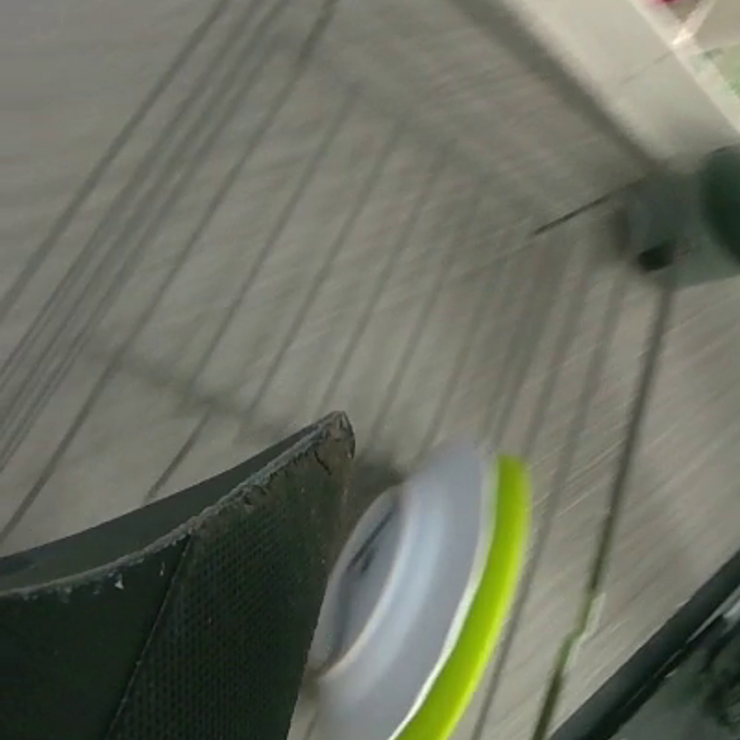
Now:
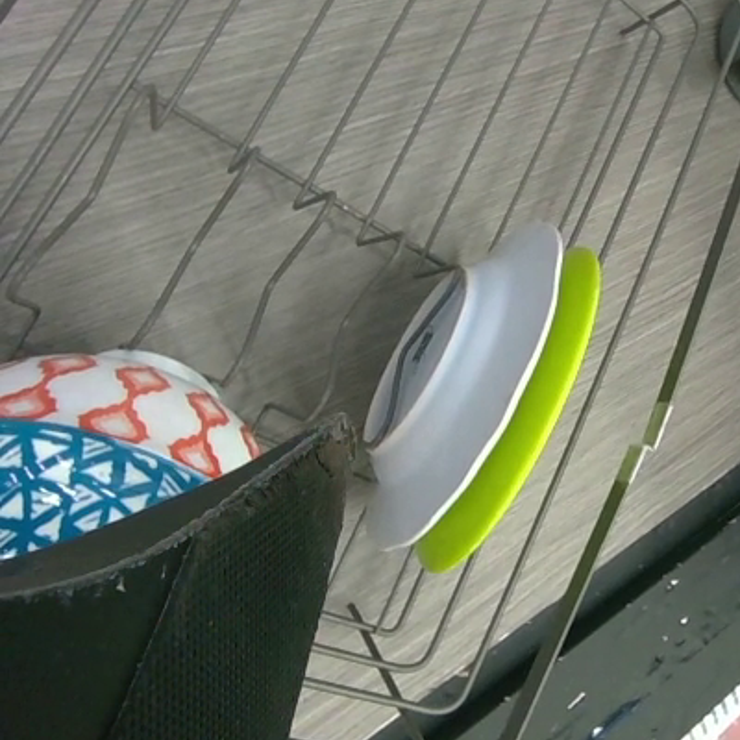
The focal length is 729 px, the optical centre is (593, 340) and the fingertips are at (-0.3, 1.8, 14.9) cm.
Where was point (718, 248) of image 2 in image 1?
[636, 413]
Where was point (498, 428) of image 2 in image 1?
[449, 639]
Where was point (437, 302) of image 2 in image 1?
[378, 522]
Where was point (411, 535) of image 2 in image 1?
out of view
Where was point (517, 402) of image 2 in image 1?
[466, 609]
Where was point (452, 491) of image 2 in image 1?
[407, 715]
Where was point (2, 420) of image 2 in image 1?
out of view
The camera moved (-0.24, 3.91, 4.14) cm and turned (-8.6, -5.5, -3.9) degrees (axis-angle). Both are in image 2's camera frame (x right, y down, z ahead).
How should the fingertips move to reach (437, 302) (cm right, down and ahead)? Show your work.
In image 1: (378, 522)
Lens distortion: small
With the camera's turn undone = (378, 522) rotated by (8.6, 5.5, 3.9) degrees = (449, 394)
Parallax in y = 394 - 302 = 92 px
Pixels from centre = 394 - 340 = 54 px
Depth = (focal length * move down - pixels from centre * move ahead) / parallax = (729 * 3.91 - 54 * 4.14) / 92 = (2850.39 - 223.56) / 92 = 2626.83 / 92 = 28.6 cm
Right of the camera = (x - centre x) * depth / focal length = (437 - 593) * 28.6 / 729 = -6.1 cm
Down from the camera = (y - centre y) * depth / focal length = (302 - 340) * 28.6 / 729 = -1.5 cm
From the fingertips = (right, down, depth) - fingertips = (-6.1, -1.5, 28.6) - (-0.3, 1.8, 14.9) = (-5.8, -3.3, 13.7) cm
Is that point where the fingertips would close? no
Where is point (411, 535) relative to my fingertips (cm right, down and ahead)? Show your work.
In image 1: out of view, so can't triangulate
Depth by eye: about 25.2 cm
Right of the camera = (x - centre x) * depth / focal length = (411 - 593) * 25.2 / 729 = -6.3 cm
Down from the camera = (y - centre y) * depth / focal length = (535 - 340) * 25.2 / 729 = 6.7 cm
From the fingertips = (right, down, depth) - fingertips = (-6.3, 6.7, 25.2) - (-0.3, 1.8, 14.9) = (-6.0, 4.9, 10.3) cm
Is that point where the fingertips would close? no
